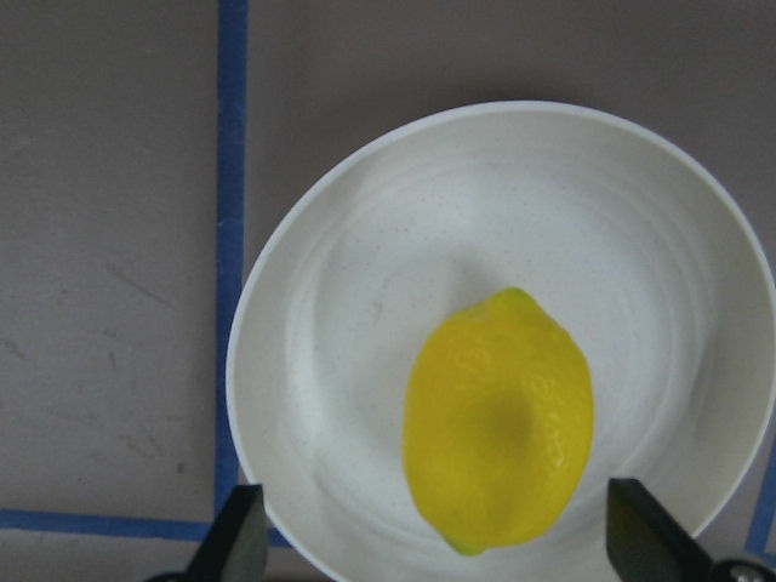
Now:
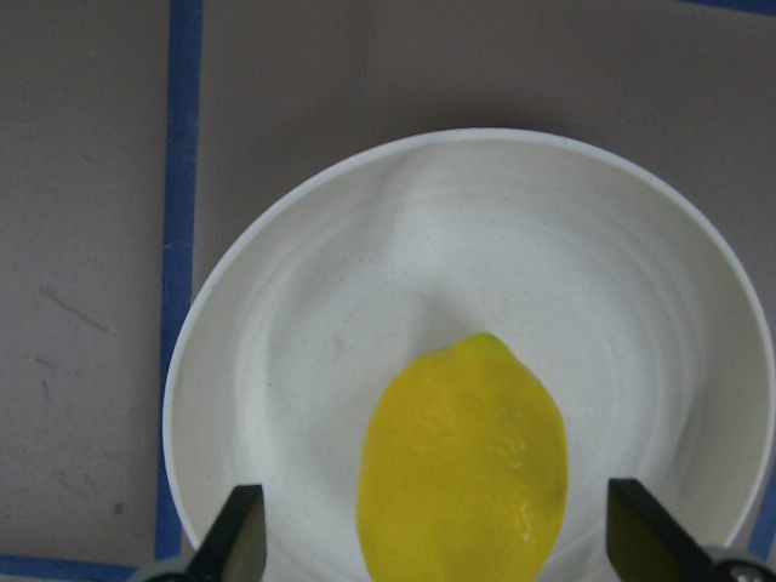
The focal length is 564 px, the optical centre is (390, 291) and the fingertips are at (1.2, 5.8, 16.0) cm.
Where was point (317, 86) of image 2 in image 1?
[351, 72]
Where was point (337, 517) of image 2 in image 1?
[380, 468]
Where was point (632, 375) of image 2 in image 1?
[648, 326]
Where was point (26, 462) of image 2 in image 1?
[95, 428]
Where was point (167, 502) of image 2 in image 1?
[225, 460]
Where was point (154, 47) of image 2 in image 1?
[205, 43]
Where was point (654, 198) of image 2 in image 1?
[664, 159]
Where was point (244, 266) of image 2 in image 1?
[295, 236]
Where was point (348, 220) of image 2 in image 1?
[383, 193]
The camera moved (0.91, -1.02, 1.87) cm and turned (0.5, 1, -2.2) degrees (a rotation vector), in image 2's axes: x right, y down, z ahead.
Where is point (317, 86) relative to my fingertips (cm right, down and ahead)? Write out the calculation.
In image 1: (351, 72)
Lens distortion: small
With the camera's turn undone = (351, 72) rotated by (-0.5, -1, 2.2) degrees = (350, 76)
Parallax in x = 350 - 317 = 33 px
Pixels from centre = 350 - 390 = -40 px
Depth = (focal length * move right - pixels from centre * move ahead) / parallax = (564 * 0.91 - (-40) * 1.87) / 33 = (513.24 - (-74.8)) / 33 = 588.04 / 33 = 17.8 cm
Right of the camera = (x - centre x) * depth / focal length = (317 - 390) * 17.8 / 564 = -2.3 cm
Down from the camera = (y - centre y) * depth / focal length = (86 - 291) * 17.8 / 564 = -6.5 cm
Offset = (right, down, depth) - fingertips = (-2.3, -6.5, 17.8) - (1.2, 5.8, 16.0) = (-3.5, -12.3, 1.8) cm
Between the fingers? no
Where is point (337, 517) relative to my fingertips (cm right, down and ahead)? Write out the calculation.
In image 1: (380, 468)
Lens distortion: small
With the camera's turn undone = (380, 468) rotated by (-0.5, -1, 2.2) degrees = (363, 473)
Parallax in y = 473 - 517 = -44 px
Pixels from centre = 473 - 291 = 182 px
Depth = (focal length * move down - pixels from centre * move ahead) / parallax = (564 * (-1.02) - 182 * 1.87) / (-44) = (-575.28 - 340.34) / (-44) = -915.62 / (-44) = 20.8 cm
Right of the camera = (x - centre x) * depth / focal length = (337 - 390) * 20.8 / 564 = -2.0 cm
Down from the camera = (y - centre y) * depth / focal length = (517 - 291) * 20.8 / 564 = 8.3 cm
Offset = (right, down, depth) - fingertips = (-2.0, 8.3, 20.8) - (1.2, 5.8, 16.0) = (-3.2, 2.5, 4.8) cm
Between the fingers? no
